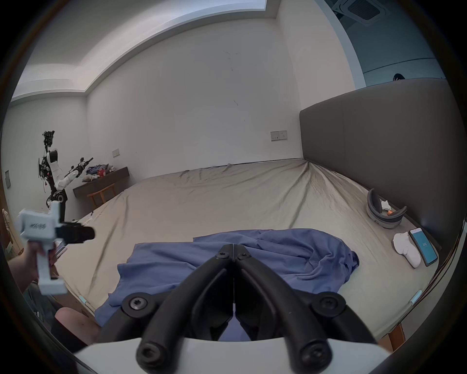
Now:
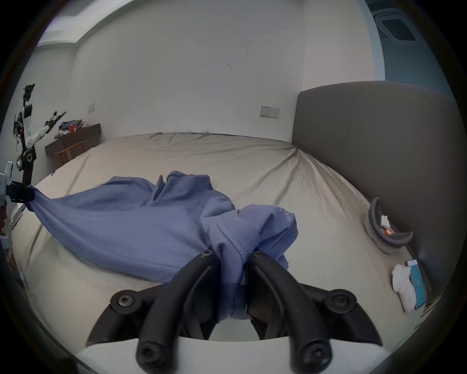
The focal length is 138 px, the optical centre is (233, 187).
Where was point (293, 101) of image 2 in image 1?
[296, 121]
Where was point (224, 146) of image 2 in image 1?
[248, 175]
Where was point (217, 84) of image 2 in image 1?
[228, 120]
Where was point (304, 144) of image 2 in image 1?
[314, 157]
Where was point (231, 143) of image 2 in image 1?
[253, 171]
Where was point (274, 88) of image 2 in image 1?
[277, 112]
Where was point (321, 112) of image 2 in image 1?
[321, 126]
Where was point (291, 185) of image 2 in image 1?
[307, 196]
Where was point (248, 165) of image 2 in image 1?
[272, 188]
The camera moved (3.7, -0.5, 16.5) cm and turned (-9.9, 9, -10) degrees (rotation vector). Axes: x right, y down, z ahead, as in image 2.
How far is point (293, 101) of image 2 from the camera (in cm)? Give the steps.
Match in image 1: (296, 121)
Lens distortion: too large to triangulate
Depth: about 102.5 cm
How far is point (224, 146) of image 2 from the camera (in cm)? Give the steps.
Match in image 1: (248, 175)
Lens distortion: small
With the camera's turn undone = (248, 175) rotated by (9.9, -9, 10) degrees = (230, 152)
Parallax in x = 230 - 224 = 6 px, too small to triangulate
Depth: about 80.7 cm
